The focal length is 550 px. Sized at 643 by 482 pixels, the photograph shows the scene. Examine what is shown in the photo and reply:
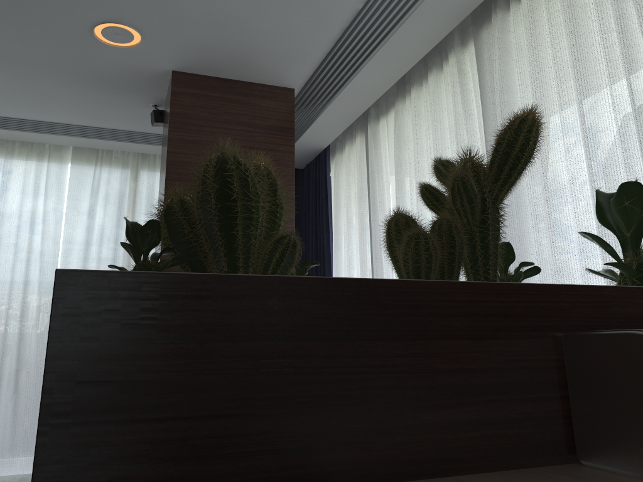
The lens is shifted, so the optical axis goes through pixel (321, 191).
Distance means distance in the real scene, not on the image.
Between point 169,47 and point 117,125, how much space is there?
1.33 meters

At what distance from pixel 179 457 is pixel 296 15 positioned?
265 centimetres

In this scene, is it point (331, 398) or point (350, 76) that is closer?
point (331, 398)

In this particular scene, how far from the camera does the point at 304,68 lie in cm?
342

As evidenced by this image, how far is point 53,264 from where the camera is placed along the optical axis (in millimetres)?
4431

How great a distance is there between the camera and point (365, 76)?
3538 millimetres

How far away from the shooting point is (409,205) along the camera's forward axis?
11.8 feet

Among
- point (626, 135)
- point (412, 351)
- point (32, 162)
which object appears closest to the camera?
point (412, 351)

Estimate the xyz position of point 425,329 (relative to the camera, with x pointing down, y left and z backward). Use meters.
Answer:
(0.15, -0.11, -0.61)

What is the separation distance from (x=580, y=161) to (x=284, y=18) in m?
1.61

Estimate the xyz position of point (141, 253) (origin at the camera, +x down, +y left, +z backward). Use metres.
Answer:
(0.07, 0.20, -0.61)

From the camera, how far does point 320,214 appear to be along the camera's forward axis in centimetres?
477

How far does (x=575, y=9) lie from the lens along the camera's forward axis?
2281 mm

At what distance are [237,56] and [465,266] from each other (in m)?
2.79

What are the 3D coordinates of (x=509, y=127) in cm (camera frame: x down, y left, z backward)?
(-9, -26, -77)

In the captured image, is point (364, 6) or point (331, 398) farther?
point (364, 6)

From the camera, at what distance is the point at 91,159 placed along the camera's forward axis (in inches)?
188

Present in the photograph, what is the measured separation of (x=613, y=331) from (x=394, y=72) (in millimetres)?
3035

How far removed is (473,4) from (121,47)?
6.35ft

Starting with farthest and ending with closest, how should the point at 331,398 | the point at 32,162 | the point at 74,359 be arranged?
1. the point at 32,162
2. the point at 331,398
3. the point at 74,359

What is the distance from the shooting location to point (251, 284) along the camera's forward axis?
0.56 meters

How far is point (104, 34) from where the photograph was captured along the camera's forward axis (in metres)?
3.02

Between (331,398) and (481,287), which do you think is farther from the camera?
(481,287)
